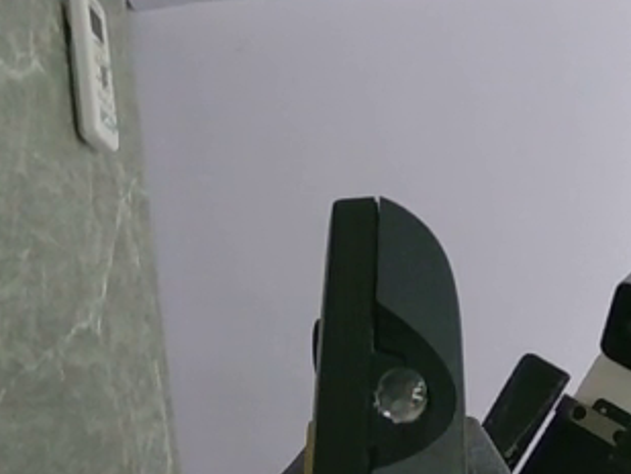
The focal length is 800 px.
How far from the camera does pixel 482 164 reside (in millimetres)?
888

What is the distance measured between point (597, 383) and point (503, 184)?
1.942 feet

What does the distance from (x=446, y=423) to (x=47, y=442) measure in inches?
19.71

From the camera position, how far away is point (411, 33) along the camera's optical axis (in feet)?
3.060

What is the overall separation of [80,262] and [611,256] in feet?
1.784

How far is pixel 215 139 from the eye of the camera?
921 millimetres

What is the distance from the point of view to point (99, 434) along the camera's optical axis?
610 mm

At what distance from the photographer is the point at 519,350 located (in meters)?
0.835

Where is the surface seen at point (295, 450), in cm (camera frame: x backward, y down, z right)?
(-82.9, 22.3, -2.1)

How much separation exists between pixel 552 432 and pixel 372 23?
71.3cm

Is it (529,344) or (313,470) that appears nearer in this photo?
(313,470)

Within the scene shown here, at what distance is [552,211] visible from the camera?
869mm

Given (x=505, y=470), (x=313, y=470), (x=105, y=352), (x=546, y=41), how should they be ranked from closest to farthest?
(x=313, y=470) < (x=505, y=470) < (x=105, y=352) < (x=546, y=41)

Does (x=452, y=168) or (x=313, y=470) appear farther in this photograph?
(x=452, y=168)

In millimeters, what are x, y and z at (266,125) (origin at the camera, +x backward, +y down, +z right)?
(-921, -120, -50)

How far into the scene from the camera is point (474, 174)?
0.886 metres

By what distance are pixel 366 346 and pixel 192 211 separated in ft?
2.748

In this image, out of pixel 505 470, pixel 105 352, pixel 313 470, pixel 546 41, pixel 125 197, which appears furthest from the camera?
pixel 546 41

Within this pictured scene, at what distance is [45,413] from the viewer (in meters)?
0.529

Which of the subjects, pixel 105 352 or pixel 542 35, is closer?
pixel 105 352

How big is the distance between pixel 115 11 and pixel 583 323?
586mm

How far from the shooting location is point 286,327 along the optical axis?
2.825 feet

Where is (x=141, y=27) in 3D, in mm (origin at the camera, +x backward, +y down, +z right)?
(-964, -229, -188)
